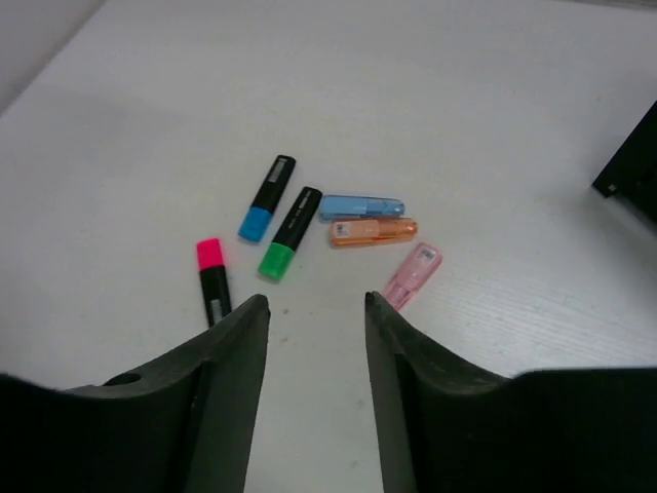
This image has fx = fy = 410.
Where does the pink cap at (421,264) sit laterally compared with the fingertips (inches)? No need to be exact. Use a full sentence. The lateral offset of the pink cap at (421,264) from the gripper fingertips is 4 inches to the right.
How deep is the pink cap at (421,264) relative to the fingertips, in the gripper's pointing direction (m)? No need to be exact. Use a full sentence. The pink cap at (421,264) lies ahead of the gripper tips, along the gripper axis, by 0.15 metres.
